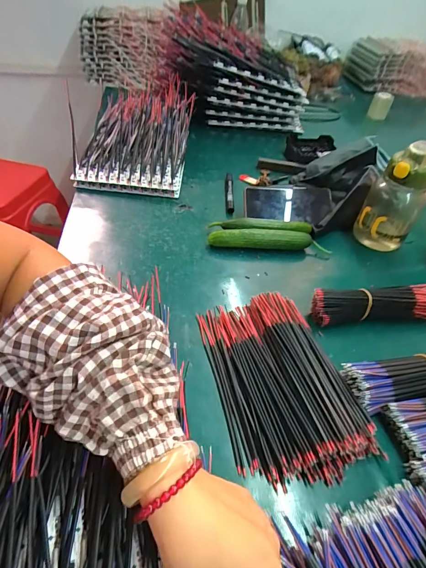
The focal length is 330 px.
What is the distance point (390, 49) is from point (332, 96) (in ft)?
1.066

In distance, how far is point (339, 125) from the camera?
106.3 centimetres

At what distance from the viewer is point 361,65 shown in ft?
3.981

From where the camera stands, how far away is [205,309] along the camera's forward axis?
17.47 inches

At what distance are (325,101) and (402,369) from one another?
1096 mm

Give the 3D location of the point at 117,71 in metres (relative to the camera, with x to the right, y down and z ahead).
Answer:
(-0.288, -0.641, 0.991)

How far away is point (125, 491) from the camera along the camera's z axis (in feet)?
0.716

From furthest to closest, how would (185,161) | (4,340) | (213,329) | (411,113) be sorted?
(411,113) → (185,161) → (213,329) → (4,340)

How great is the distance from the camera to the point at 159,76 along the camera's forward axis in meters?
0.875

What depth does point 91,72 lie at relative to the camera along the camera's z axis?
0.986 metres

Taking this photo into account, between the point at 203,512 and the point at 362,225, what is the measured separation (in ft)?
1.733

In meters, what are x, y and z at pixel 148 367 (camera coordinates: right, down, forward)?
(-0.051, 0.065, 0.259)

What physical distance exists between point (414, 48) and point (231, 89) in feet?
2.907

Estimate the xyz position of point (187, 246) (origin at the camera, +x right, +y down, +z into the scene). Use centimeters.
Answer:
(-4.2, -6.2, 53.8)

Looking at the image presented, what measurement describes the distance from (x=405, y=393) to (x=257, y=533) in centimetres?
23.0

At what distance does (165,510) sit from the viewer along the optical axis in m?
0.205

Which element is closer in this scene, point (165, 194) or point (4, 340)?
point (4, 340)

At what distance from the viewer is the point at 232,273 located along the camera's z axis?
504 mm

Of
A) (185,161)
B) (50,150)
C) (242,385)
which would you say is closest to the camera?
(242,385)

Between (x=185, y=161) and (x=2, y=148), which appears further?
(x=2, y=148)

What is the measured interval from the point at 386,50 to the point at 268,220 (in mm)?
1103

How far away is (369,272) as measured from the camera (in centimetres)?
58.1

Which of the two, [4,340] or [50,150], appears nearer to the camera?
[4,340]
